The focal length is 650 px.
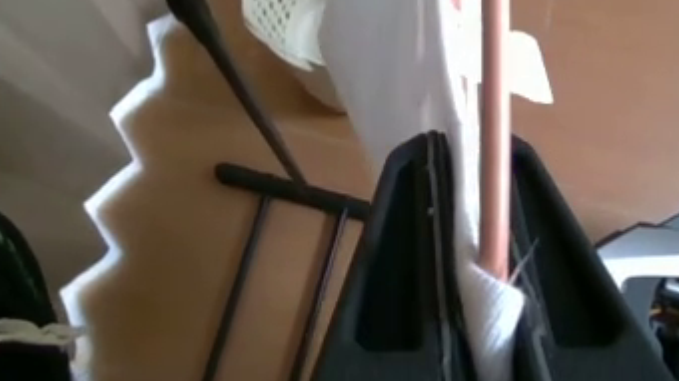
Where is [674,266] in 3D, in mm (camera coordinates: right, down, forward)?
(548, 125, 995)

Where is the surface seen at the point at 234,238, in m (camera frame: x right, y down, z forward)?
(-0.208, 0.096, 1.336)

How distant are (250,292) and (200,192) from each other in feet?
0.770

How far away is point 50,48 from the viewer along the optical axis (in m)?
1.075

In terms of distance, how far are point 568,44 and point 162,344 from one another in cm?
103.4

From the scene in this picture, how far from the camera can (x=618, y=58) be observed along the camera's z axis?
129.4 centimetres

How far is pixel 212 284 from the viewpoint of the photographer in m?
1.322

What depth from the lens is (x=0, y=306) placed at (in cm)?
49.8

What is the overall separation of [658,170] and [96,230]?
1.153 m

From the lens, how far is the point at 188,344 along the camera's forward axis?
4.270ft

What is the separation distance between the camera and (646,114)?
4.132 ft

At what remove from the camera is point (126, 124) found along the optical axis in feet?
4.624

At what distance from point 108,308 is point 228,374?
281 millimetres

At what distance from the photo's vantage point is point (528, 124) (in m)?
1.294

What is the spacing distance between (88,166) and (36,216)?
0.455 feet

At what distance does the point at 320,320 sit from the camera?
4.176 ft

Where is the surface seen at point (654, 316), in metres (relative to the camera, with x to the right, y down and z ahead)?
(0.568, 0.227, 1.100)

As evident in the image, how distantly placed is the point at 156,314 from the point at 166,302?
1.17 inches
